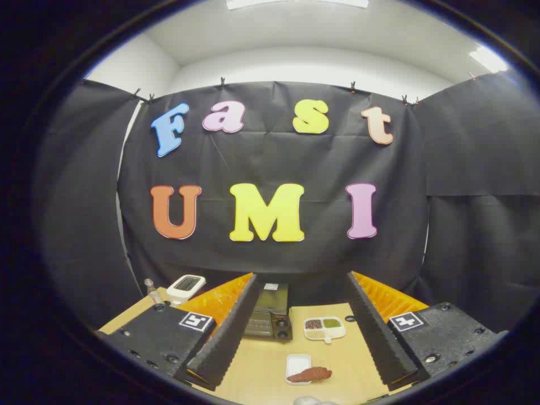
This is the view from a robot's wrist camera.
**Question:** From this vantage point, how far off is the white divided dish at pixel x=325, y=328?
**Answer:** 50 cm

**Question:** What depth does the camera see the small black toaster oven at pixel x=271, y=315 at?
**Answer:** 42 cm

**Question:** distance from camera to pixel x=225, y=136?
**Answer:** 86 cm

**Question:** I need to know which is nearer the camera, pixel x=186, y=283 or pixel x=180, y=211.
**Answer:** pixel x=186, y=283

